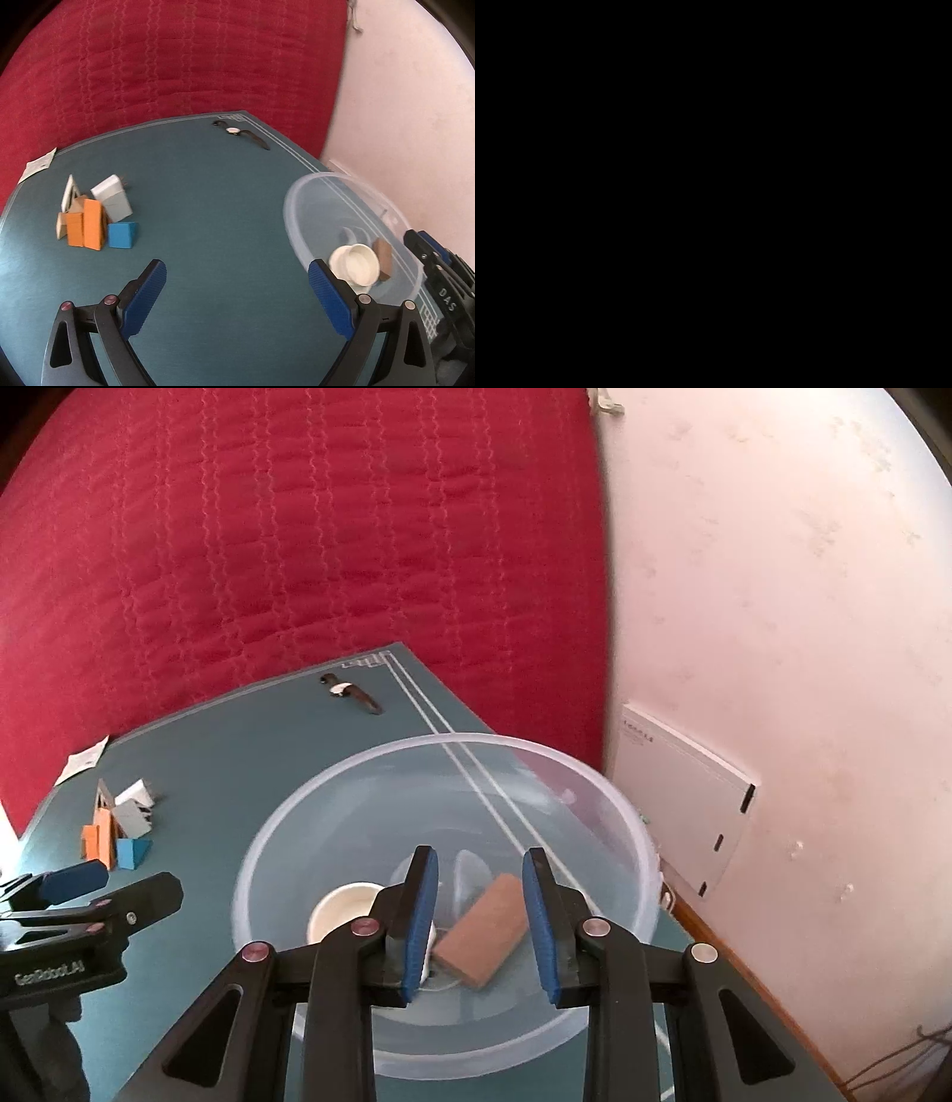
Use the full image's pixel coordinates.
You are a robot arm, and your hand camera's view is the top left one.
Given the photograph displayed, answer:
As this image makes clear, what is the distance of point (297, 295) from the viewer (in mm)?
155

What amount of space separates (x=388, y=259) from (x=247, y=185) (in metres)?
0.228

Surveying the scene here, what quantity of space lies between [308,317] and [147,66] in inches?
23.84

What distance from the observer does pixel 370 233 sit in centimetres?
22.2

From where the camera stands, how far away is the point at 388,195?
59.1cm

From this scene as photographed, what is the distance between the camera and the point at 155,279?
89 millimetres

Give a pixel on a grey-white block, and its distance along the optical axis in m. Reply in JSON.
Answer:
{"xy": [114, 198], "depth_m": 0.176}

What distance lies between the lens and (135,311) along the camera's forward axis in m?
0.064

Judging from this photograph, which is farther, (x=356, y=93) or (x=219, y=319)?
(x=356, y=93)

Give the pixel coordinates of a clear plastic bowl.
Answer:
(300,207)

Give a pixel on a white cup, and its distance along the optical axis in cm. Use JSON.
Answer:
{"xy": [358, 264], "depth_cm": 15.8}

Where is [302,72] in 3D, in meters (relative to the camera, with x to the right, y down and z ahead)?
(0.241, -0.512, 0.515)

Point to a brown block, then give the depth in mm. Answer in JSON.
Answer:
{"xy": [383, 257], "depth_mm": 171}

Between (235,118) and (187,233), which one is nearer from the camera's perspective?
(187,233)

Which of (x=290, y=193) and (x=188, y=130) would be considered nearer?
(x=290, y=193)

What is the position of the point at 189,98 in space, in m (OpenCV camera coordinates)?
(-0.142, -0.323, 0.458)

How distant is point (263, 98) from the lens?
54.7 cm

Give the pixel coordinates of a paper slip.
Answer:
[37, 165]

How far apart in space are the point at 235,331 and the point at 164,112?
54.3 centimetres

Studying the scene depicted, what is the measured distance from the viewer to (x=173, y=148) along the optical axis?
0.332m

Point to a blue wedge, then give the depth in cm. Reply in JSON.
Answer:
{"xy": [122, 234], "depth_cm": 17.1}

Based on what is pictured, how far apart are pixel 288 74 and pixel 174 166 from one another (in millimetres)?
545

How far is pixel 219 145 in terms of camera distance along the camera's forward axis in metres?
0.355
